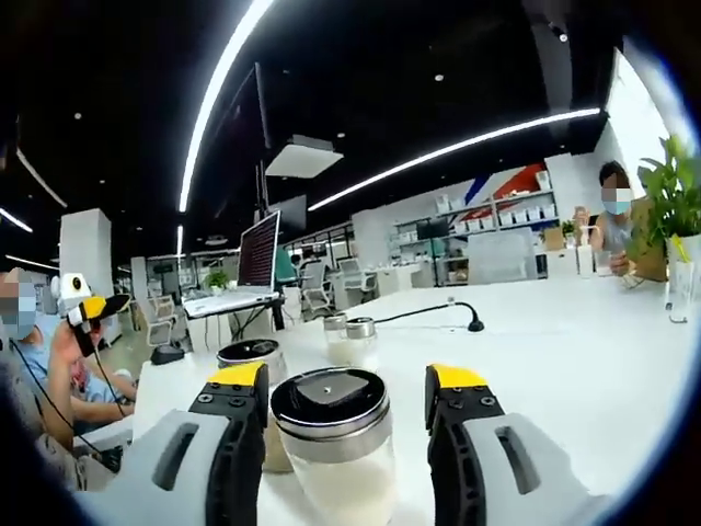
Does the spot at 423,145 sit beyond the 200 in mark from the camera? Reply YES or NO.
NO
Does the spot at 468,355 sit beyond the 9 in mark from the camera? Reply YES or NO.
YES
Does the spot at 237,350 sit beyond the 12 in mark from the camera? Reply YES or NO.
NO
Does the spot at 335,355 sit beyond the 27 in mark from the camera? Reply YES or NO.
NO
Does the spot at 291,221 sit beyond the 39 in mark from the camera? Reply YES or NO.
YES
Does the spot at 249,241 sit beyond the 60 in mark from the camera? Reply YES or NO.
NO
